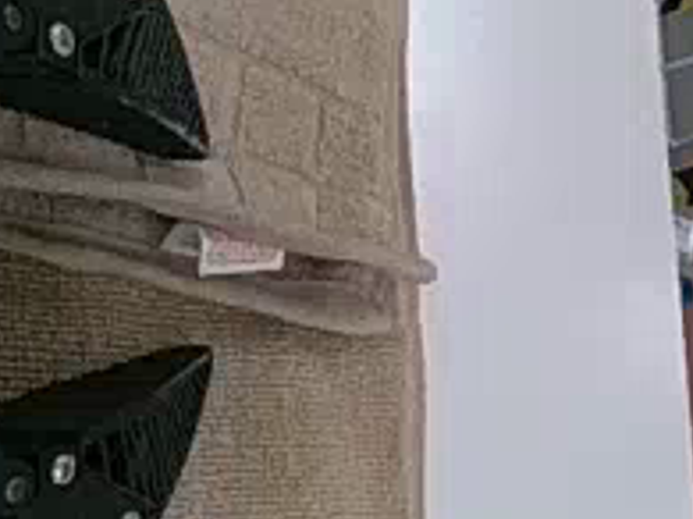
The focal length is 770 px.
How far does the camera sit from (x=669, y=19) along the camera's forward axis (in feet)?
7.474

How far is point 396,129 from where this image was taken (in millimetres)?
267

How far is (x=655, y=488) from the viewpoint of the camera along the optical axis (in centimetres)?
35.4

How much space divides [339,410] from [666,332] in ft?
0.775

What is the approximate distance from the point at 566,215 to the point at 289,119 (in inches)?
6.67

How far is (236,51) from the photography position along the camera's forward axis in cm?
23.0

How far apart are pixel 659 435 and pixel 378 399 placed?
19.9 cm

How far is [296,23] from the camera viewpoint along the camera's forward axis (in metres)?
0.245

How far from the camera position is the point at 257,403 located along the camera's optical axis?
217 mm

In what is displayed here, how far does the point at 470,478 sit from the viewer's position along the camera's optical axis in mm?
278

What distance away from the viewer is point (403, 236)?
25.9 centimetres

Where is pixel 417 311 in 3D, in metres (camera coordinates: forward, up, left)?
(0.260, -0.017, -0.025)

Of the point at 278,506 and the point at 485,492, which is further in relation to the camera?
the point at 485,492

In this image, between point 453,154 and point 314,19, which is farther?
point 453,154

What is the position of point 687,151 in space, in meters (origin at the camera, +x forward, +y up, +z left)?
(2.106, 0.316, -0.989)

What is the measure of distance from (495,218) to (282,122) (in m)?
0.120

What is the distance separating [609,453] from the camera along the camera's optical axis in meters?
0.336

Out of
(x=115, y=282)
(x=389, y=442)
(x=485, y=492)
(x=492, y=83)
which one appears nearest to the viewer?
(x=115, y=282)

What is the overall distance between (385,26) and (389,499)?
157 mm

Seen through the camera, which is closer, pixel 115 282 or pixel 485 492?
pixel 115 282

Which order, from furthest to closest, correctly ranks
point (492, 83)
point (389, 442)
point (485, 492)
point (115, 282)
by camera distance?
point (492, 83) > point (485, 492) > point (389, 442) > point (115, 282)

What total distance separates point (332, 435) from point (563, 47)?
0.834 ft

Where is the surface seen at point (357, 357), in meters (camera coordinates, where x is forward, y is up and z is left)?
(0.240, -0.030, -0.004)
